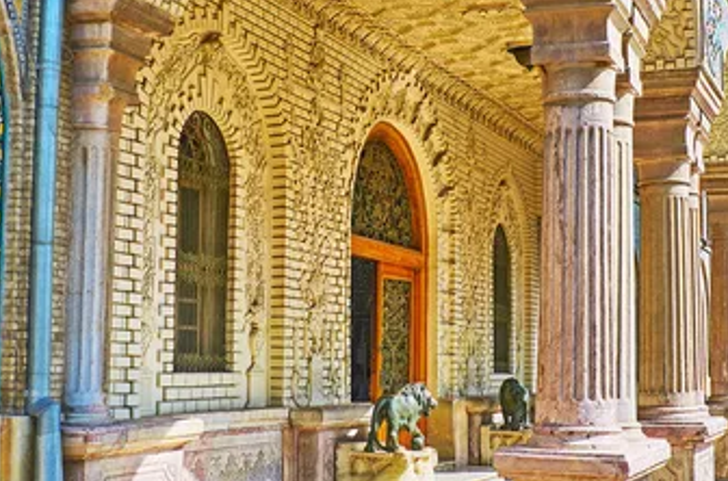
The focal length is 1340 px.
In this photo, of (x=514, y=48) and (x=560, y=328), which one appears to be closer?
(x=560, y=328)

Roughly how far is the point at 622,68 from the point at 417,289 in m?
7.55

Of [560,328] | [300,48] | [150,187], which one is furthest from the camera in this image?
[300,48]

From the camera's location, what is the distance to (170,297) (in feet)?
32.4

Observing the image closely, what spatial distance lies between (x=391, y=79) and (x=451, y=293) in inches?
113

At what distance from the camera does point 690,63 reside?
10645 mm

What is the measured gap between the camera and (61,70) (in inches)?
331

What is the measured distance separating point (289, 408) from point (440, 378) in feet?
13.8

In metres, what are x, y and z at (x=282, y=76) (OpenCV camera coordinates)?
(-0.70, -1.41, 11.50)

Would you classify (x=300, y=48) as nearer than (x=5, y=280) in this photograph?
No

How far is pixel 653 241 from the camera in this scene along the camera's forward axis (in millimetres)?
10872

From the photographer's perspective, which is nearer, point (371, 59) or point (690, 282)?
point (690, 282)

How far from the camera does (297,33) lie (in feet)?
38.9

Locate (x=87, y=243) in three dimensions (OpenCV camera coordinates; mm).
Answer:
(-1715, 20, 8348)

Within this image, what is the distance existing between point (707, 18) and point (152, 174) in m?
4.93

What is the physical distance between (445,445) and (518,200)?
14.6 feet

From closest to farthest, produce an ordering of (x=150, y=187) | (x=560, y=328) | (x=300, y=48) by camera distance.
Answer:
(x=560, y=328) → (x=150, y=187) → (x=300, y=48)

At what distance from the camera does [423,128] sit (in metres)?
14.7

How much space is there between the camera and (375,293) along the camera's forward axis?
45.8 ft

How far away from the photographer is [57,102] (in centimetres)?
823

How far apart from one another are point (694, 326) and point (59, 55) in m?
5.80

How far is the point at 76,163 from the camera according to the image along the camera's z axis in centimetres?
838

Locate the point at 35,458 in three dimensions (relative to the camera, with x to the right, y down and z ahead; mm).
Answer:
(-1925, 1276, 7922)
